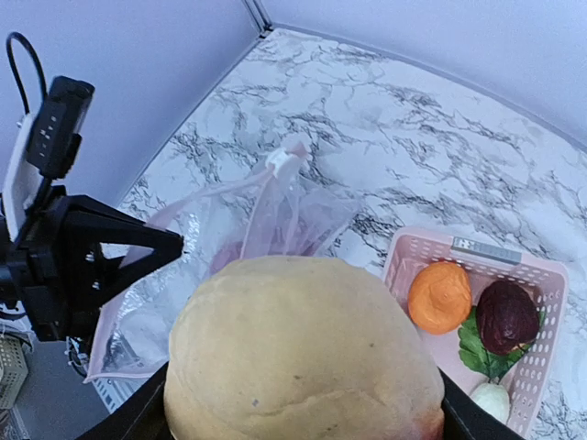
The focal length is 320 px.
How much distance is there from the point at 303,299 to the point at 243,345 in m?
0.017

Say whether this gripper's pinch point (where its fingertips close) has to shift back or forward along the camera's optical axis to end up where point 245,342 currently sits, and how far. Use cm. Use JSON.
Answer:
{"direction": "back", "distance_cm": 3.0}

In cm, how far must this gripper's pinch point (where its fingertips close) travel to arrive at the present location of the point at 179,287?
43.7

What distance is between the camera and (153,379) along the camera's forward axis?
78 mm

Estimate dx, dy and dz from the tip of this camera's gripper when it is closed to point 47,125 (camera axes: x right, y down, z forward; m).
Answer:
(-0.124, -0.099, 0.032)

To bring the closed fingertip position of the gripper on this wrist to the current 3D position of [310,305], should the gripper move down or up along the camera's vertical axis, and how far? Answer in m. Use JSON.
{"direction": "up", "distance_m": 0.032}

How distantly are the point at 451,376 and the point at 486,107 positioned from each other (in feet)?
1.318

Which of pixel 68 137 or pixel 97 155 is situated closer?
pixel 68 137

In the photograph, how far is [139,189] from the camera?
61.1cm

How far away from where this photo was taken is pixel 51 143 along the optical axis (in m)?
0.130

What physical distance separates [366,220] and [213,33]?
55.1 cm

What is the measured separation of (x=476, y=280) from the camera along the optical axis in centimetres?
34.2

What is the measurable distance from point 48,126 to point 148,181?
0.511m

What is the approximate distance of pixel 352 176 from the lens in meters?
0.456

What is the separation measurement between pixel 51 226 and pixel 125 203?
0.514 metres

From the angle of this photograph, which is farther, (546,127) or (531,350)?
(546,127)

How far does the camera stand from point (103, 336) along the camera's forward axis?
7.80 inches

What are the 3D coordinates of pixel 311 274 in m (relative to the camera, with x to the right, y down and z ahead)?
(0.006, 0.014, 0.077)

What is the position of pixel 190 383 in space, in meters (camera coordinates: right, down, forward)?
(-0.022, 0.038, 0.063)

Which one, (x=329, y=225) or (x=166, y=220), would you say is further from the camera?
(x=329, y=225)

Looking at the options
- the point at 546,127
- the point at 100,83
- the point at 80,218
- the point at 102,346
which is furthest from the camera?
the point at 100,83

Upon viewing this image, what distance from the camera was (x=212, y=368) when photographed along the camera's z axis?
0.205ft

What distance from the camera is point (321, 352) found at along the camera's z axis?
6.2cm

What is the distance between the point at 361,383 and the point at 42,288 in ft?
0.531

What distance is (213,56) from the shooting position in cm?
66.8

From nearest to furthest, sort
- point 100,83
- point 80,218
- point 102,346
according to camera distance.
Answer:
point 80,218 → point 102,346 → point 100,83

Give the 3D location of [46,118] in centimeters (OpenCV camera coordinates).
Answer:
(-12.3, -5.1, 12.5)
